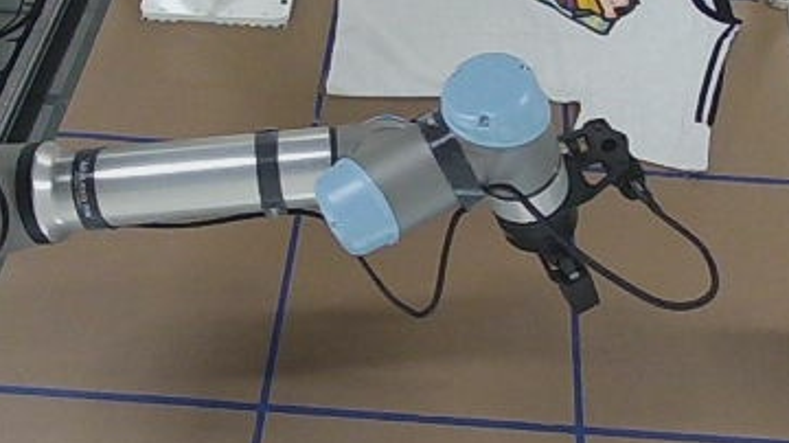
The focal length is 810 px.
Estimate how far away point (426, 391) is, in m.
1.034
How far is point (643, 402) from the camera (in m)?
1.029
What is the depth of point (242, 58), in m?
1.367
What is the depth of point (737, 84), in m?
1.340
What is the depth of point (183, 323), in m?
1.089
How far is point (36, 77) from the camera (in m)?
2.399
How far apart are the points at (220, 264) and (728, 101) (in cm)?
84.0
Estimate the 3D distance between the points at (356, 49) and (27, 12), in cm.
154.3
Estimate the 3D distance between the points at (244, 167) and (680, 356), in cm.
64.8
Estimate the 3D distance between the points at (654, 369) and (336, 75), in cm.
67.2
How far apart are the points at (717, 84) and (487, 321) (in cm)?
58.4
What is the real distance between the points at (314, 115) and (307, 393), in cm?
46.1
